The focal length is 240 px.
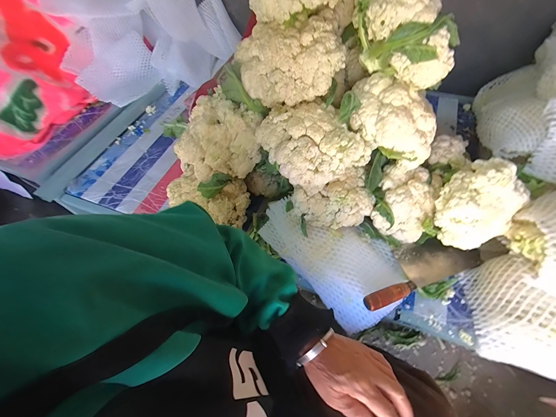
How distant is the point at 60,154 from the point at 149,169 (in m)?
0.29

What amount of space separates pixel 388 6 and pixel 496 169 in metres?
0.31

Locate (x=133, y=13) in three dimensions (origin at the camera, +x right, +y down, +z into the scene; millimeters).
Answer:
(-494, -664, 823)

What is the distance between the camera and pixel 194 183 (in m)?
0.53

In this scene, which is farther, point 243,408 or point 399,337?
point 399,337

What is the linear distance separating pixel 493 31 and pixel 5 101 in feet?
4.68

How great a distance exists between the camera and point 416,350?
0.79m

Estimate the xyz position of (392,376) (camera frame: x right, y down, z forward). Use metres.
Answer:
(0.142, 0.209, 0.301)

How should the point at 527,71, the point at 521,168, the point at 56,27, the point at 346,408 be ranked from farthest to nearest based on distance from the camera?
the point at 56,27 > the point at 527,71 > the point at 521,168 > the point at 346,408

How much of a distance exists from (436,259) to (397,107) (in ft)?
1.15

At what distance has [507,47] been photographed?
2.281 ft

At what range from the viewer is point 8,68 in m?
0.70

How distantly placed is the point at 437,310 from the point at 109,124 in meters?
1.01

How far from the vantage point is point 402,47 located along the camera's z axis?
0.34m

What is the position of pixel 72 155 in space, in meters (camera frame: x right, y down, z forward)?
(-0.632, -0.164, 0.741)

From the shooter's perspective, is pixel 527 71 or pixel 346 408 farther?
pixel 527 71

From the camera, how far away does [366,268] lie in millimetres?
481

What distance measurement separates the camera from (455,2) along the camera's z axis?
26.42 inches

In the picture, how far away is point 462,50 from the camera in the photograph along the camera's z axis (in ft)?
2.43

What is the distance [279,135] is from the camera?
446 millimetres

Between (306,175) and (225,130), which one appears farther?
(225,130)

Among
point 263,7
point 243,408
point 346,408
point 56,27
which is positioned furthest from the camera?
point 56,27

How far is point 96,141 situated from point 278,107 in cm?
62.6
